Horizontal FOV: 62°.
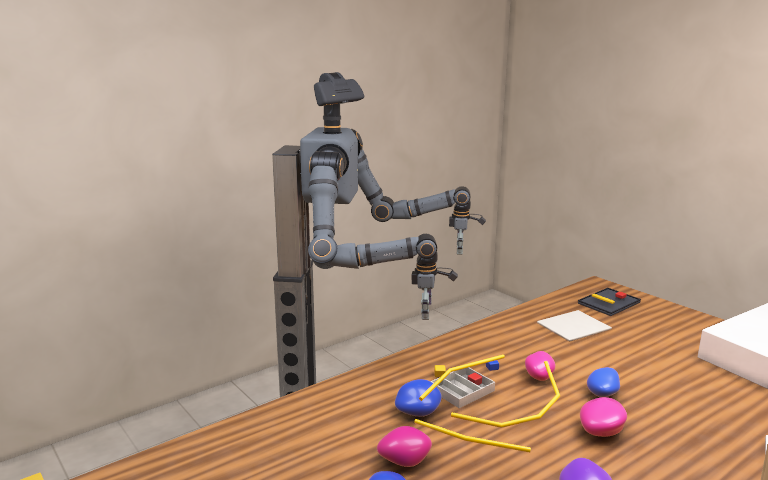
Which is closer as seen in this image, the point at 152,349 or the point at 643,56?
the point at 152,349

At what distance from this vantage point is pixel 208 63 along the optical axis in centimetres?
297.1

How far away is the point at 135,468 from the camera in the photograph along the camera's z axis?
1678mm

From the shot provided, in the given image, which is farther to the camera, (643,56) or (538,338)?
(643,56)

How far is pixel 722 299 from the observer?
3.402 meters

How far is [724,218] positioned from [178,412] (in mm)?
2962

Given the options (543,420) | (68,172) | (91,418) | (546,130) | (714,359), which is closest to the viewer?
(543,420)

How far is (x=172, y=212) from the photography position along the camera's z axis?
304.4 cm

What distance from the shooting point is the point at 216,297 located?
330.8 centimetres

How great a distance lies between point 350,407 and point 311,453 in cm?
24.1

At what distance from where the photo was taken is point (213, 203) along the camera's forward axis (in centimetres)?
316.5

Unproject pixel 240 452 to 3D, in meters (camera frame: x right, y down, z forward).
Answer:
(-0.391, 0.579, 1.743)

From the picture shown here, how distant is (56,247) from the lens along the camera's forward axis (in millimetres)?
2758

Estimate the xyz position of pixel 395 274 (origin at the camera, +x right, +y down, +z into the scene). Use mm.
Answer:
(73, 220, 4072)

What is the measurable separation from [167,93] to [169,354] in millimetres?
1287

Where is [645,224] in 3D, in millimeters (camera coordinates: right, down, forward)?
(1500, -89, 3667)

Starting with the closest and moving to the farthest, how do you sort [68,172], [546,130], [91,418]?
[68,172]
[91,418]
[546,130]

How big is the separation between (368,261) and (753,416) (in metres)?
1.246

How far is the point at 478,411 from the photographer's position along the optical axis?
193.3cm

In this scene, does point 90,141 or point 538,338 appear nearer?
point 538,338

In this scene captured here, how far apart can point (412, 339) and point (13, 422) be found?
7.051 feet

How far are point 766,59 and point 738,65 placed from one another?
0.126 m

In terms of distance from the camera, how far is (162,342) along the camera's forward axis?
318.2 cm
